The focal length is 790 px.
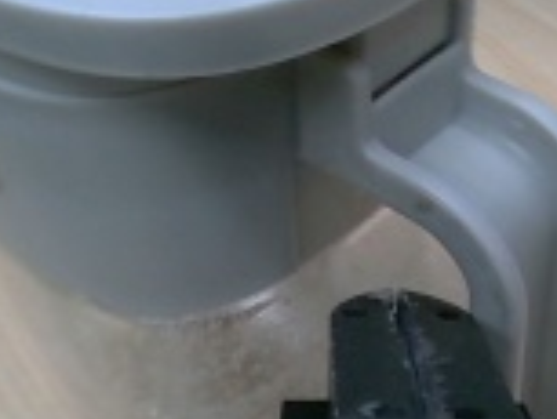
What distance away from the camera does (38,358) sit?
191 millimetres

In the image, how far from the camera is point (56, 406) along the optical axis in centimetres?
18.1

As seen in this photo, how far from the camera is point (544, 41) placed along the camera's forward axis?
0.897 ft

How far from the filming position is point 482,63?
0.875ft

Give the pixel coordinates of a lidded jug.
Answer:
(147, 169)
